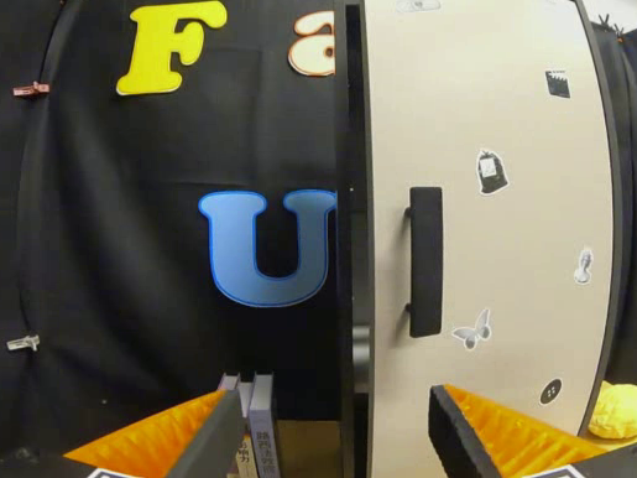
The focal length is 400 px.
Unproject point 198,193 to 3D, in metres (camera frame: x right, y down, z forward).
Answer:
(-0.281, -0.116, 0.888)

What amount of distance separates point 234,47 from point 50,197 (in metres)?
0.64

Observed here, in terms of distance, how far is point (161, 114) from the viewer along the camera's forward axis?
875 millimetres

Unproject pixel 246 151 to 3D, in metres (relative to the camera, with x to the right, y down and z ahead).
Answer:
(-0.170, -0.229, 0.893)

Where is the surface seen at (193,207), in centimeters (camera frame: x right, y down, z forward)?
(-29.2, -7.9, 88.8)

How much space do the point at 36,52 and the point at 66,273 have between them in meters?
0.69

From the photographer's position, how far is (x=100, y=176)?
0.86m

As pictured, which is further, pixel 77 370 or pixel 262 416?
pixel 77 370

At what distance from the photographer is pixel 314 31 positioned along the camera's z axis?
0.89 metres

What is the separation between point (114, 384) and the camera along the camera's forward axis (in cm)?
88.7

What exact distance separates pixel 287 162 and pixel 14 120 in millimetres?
736

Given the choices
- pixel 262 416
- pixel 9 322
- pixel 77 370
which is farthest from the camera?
pixel 77 370

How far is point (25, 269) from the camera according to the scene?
792 millimetres

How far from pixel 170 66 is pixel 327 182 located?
53.6 cm

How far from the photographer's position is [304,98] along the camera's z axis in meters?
0.90

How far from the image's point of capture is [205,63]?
0.88m

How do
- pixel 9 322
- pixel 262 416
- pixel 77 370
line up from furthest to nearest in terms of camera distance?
1. pixel 77 370
2. pixel 9 322
3. pixel 262 416

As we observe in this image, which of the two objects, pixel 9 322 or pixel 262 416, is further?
pixel 9 322

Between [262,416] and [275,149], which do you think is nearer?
[262,416]

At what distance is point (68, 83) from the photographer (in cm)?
82.7

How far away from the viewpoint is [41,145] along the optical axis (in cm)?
80.6

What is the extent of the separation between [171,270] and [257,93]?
52.6cm

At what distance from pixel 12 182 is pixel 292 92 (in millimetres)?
764
